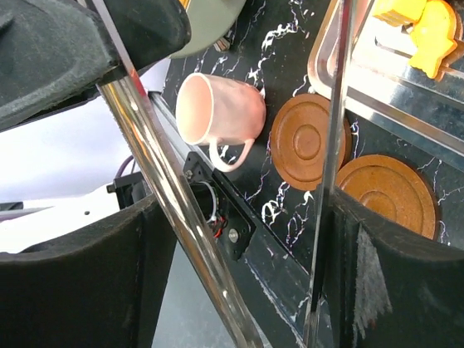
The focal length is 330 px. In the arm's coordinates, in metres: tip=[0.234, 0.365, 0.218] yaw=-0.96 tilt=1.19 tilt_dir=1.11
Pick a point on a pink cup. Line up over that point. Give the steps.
Pink cup: pixel (220, 110)
Spot straight below the gripper: (422, 182)
Gap right in the image ≈ -0.191 m
Gap up in the image ≈ 0.079 m
Image right, in the arm's axes = (cos(yaw), sin(yaw)) = (cos(-0.96), sin(-0.96)) = (0.574, -0.819)
Image up, in the arm's axes = (-sin(yaw), cos(yaw)) = (0.819, 0.574)
Move = gap right × image right + gap up × image up = -0.191 × (0.574, -0.819) + 0.079 × (0.819, 0.574) = (-0.045, 0.202) m
Target = tip + move = (0.234, 0.365) + (-0.045, 0.202) = (0.189, 0.567) m
Distance to move = √((-0.045)² + 0.202²) = 0.207 m
Already lined up (within 0.02 m)? 0.207 ≥ 0.02, so no
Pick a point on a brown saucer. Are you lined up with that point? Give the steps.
Brown saucer: pixel (300, 128)
Spot straight below the gripper: (422, 182)
Gap right in the image ≈ -0.136 m
Gap up in the image ≈ 0.060 m
Image right, in the arm's axes = (cos(yaw), sin(yaw)) = (cos(-0.96), sin(-0.96)) = (0.574, -0.819)
Image up, in the arm's axes = (-sin(yaw), cos(yaw)) = (0.819, 0.574)
Move = gap right × image right + gap up × image up = -0.136 × (0.574, -0.819) + 0.060 × (0.819, 0.574) = (-0.029, 0.146) m
Target = tip + move = (0.234, 0.365) + (-0.029, 0.146) = (0.205, 0.511) m
Distance to move = √((-0.029)² + 0.146²) = 0.149 m
Lined up (within 0.02 m)? 0.149 ≥ 0.02, so no
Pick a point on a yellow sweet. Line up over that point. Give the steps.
Yellow sweet: pixel (432, 34)
Spot straight below the gripper: (422, 182)
Gap right in the image ≈ 0.018 m
Gap up in the image ≈ 0.119 m
Image right, in the arm's axes = (cos(yaw), sin(yaw)) = (cos(-0.96), sin(-0.96)) = (0.574, -0.819)
Image up, in the arm's axes = (-sin(yaw), cos(yaw)) = (0.819, 0.574)
Move = gap right × image right + gap up × image up = 0.018 × (0.574, -0.819) + 0.119 × (0.819, 0.574) = (0.108, 0.054) m
Target = tip + move = (0.234, 0.365) + (0.108, 0.054) = (0.342, 0.419) m
Distance to move = √(0.108² + 0.054²) = 0.121 m
Already lined up (within 0.02 m)? 0.121 ≥ 0.02, so no
